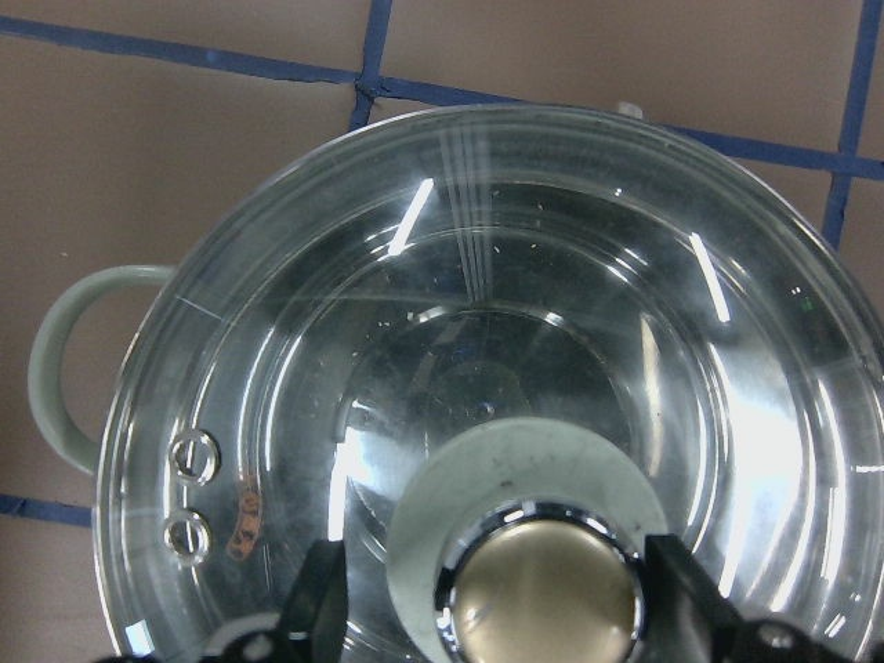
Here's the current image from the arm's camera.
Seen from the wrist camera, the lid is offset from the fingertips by 1.6 inches right.
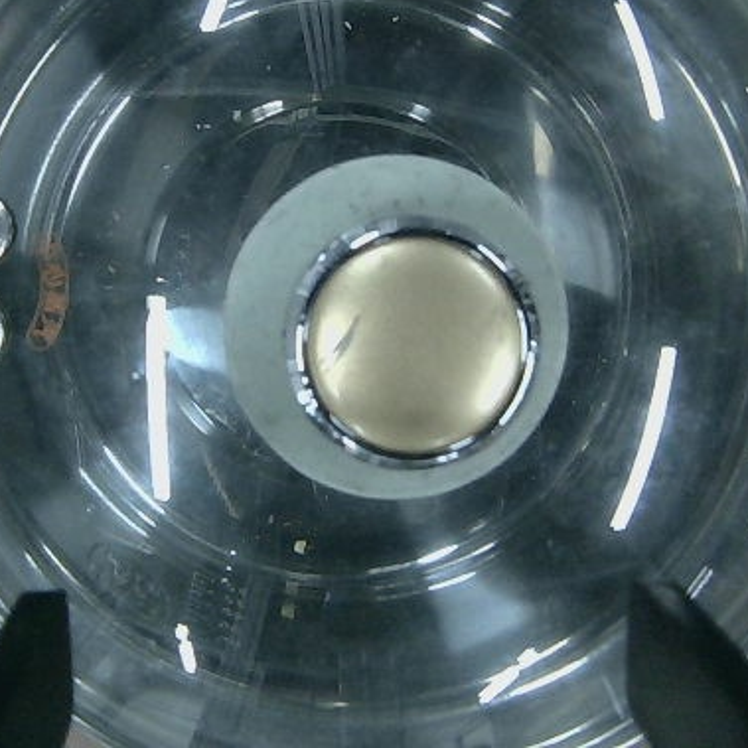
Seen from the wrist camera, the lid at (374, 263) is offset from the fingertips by 0.2 inches right.
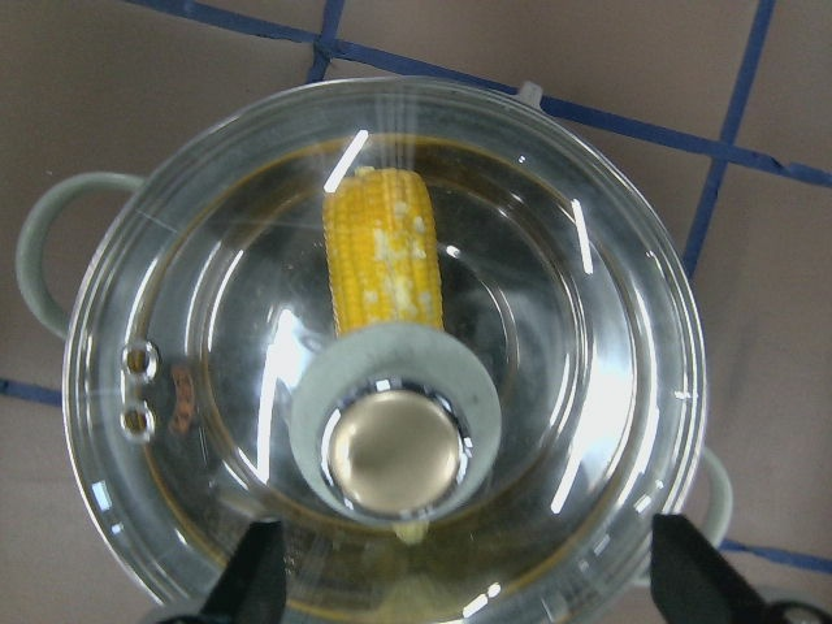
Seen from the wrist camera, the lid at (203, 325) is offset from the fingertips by 4.5 inches left.
